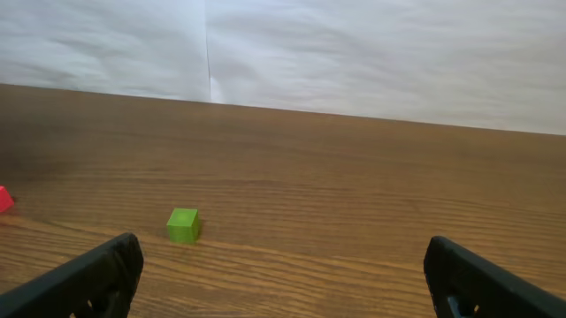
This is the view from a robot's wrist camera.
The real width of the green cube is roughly 3 centimeters.
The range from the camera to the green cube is 31 centimeters.
